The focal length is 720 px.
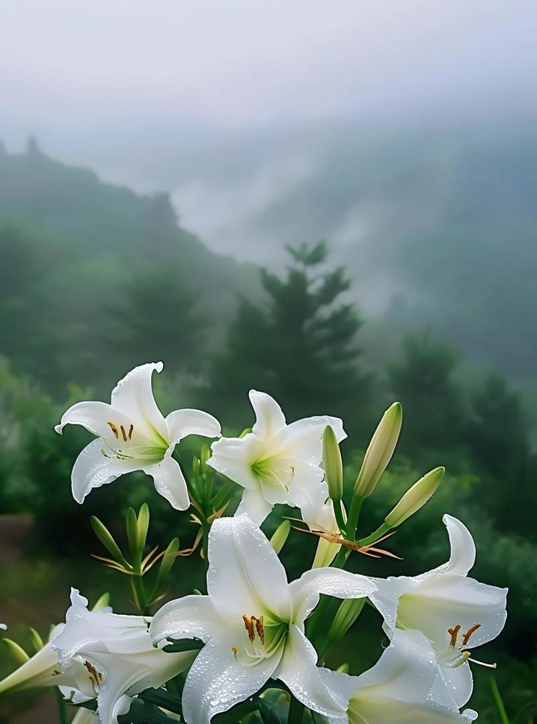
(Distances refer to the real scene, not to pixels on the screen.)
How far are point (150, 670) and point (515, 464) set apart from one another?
1.08m

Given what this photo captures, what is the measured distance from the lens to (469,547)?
415 mm

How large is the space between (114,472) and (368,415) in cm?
98

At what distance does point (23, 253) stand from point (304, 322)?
24.1 inches

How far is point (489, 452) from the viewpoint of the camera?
133 centimetres

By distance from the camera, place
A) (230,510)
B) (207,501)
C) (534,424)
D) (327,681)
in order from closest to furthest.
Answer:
(327,681) < (207,501) < (230,510) < (534,424)

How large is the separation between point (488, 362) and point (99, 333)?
2.58 ft

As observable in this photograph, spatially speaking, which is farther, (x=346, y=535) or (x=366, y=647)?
(x=366, y=647)

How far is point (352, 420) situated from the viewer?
1.40 m

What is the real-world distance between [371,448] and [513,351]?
1059mm

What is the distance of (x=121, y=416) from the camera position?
0.50 metres

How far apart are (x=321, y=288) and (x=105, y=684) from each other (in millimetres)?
1180

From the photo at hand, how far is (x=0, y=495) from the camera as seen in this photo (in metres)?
1.29

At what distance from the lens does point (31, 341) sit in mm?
1465

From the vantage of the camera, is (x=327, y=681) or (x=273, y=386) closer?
(x=327, y=681)

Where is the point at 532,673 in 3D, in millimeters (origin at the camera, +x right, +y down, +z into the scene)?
(428, 503, 1158)

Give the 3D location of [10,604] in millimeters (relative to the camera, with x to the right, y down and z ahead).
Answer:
(-449, 422, 1245)

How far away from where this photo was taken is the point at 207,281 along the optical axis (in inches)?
59.9

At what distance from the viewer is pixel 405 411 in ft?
4.50

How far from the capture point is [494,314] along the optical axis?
4.66 ft

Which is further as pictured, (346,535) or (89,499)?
(89,499)

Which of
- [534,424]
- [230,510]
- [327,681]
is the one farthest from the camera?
[534,424]

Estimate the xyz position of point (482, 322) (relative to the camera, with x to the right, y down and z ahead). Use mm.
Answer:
(425, -79, 1423)
